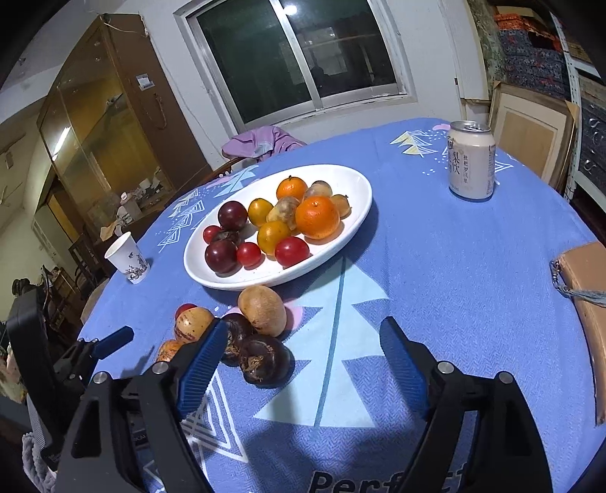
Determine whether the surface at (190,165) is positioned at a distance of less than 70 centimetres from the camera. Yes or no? No
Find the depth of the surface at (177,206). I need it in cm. ~59.0 centimetres
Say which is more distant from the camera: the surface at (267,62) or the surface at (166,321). The surface at (267,62)
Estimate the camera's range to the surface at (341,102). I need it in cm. ~117.2 centimetres
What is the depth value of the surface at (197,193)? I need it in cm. ~61.4 centimetres
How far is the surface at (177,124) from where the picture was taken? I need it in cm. ~110.7 centimetres
